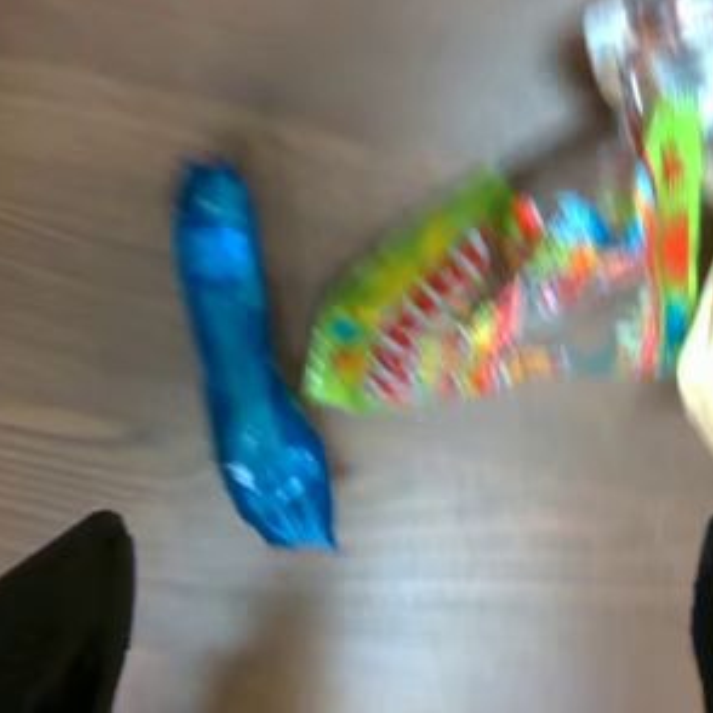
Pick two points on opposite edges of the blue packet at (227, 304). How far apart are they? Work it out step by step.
True size ≈ 17.8 cm
Opposite edges: (188, 164), (297, 547)
Size in the image = √((297 − 188)² + (547 − 164)²) = 398 px
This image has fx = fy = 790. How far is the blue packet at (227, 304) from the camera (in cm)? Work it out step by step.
Distance = focal length × true size ÷ size in the image = 790 × 17.8 ÷ 398 = 35.3 cm
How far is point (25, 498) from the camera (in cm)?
39.7
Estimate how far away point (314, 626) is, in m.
0.409
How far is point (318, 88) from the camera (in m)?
0.360
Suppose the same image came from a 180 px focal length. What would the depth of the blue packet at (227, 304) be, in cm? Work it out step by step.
Distance = focal length × true size ÷ size in the image = 180 × 17.8 ÷ 398 = 8.1 cm
